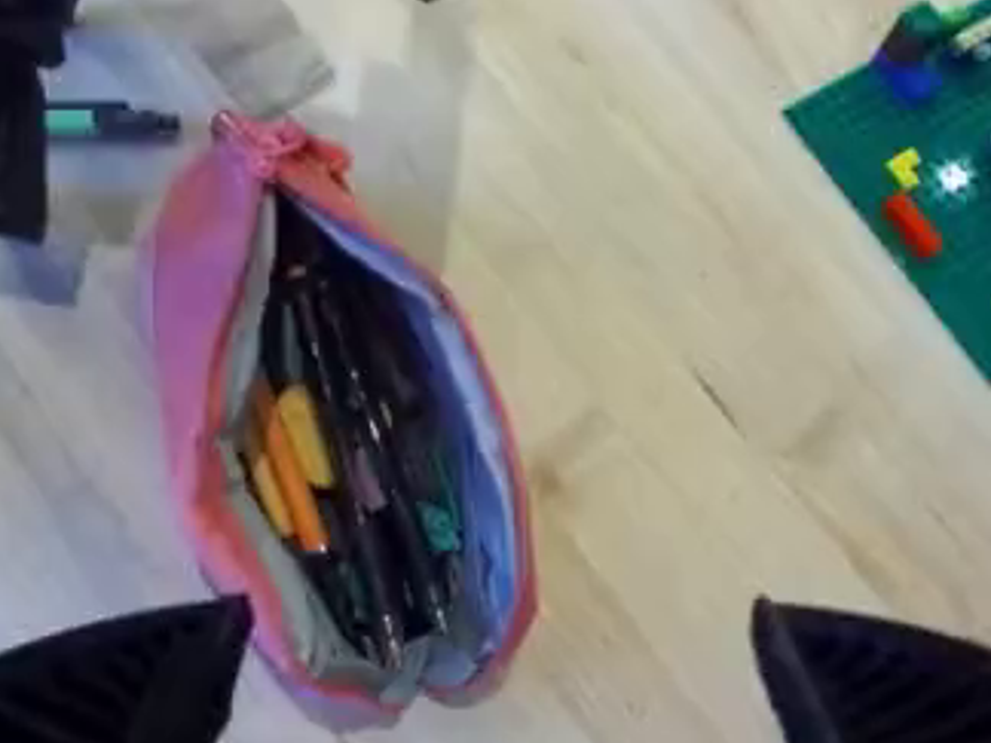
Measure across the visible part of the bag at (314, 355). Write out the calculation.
Actual size: about 20.4 cm
Edges: (249, 116), (409, 700)
Size in pixels = sqrt((409 - 249)^2 + (700 - 116)^2) = 606 px
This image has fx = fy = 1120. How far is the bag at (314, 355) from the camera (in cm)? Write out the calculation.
Depth = focal length * actual size / size in pixels = 1120 * 20.4 / 606 = 37.7 cm
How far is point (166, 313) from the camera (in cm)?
40.4
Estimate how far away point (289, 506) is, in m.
0.40
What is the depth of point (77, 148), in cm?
45.6
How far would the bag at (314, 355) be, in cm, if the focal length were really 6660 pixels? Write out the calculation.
Depth = focal length * actual size / size in pixels = 6660 * 20.4 / 606 = 224.2 cm
